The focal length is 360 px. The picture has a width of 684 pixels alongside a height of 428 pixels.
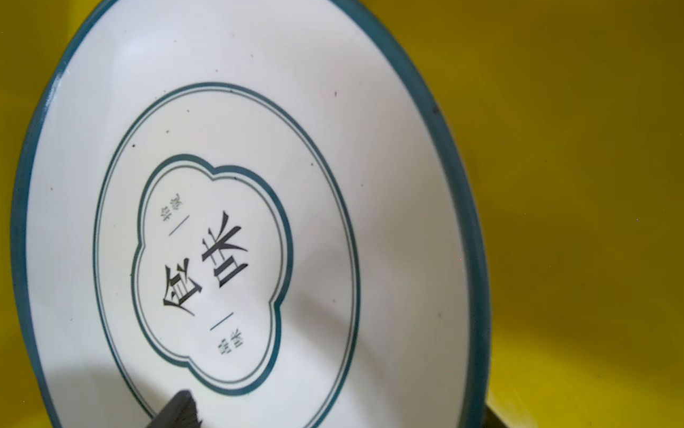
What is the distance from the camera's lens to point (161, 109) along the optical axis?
137 millimetres

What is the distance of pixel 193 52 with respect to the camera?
0.401ft

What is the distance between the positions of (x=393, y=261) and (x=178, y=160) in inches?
3.68

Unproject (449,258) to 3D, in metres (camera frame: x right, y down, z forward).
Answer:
(0.025, 0.010, 0.086)

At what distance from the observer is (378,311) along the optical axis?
0.344 feet

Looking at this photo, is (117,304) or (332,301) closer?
(332,301)

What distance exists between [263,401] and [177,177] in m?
0.086

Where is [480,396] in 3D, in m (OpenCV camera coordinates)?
(0.030, 0.038, 0.082)

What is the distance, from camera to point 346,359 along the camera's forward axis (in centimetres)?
11.3

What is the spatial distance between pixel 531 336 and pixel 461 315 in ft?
0.193

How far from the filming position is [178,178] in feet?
0.457

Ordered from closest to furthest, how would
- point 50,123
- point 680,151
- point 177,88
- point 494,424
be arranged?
1. point 494,424
2. point 680,151
3. point 177,88
4. point 50,123

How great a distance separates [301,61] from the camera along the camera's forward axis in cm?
10.3

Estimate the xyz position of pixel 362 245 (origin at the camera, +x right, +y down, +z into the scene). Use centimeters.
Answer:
(0.6, 0.9, 10.7)

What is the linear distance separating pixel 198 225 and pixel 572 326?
13.6 cm

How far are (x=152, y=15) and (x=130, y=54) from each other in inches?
0.81

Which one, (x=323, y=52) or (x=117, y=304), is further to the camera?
(x=117, y=304)

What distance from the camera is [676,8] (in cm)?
10.7

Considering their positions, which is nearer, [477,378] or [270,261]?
[477,378]

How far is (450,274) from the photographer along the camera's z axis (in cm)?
8.6

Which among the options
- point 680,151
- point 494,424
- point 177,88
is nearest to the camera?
point 494,424

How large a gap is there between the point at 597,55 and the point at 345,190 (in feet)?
0.287

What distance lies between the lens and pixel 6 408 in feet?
0.562
